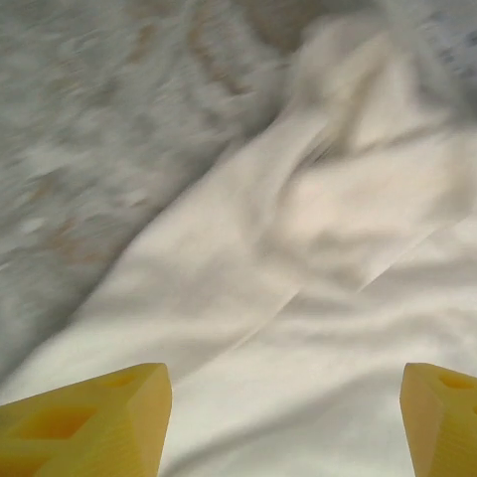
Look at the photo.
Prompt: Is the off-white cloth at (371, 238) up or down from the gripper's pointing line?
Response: Down.

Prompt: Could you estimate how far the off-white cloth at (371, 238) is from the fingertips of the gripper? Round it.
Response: 20 centimeters.

